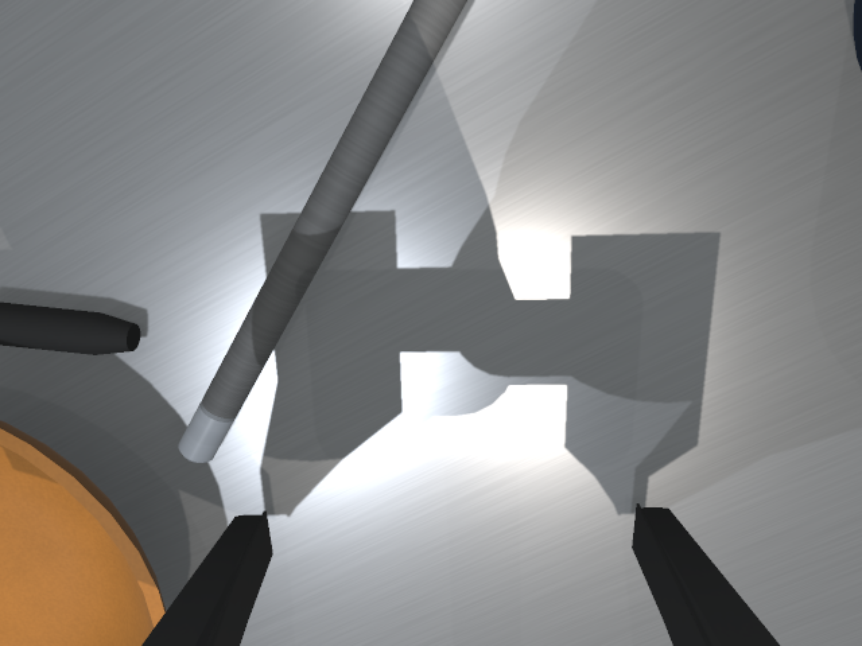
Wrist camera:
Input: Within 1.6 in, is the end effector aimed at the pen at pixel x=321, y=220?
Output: No
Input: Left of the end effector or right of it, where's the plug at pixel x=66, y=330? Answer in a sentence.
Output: Measured against the claw, the plug at pixel x=66, y=330 lies left.
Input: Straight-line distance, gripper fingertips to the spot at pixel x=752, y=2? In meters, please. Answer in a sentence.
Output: Right now, the spot at pixel x=752, y=2 is 0.112 m from the gripper tips.
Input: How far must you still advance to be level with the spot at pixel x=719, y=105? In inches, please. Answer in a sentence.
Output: Measured along the approach axis, the fingertips are short of the spot at pixel x=719, y=105 by 0.5 in.
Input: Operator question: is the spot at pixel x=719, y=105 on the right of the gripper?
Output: Yes
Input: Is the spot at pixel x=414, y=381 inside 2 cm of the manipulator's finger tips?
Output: No
